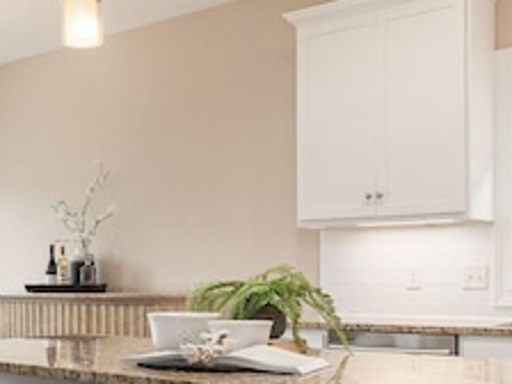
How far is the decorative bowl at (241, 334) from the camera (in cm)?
197.9
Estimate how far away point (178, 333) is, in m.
2.07
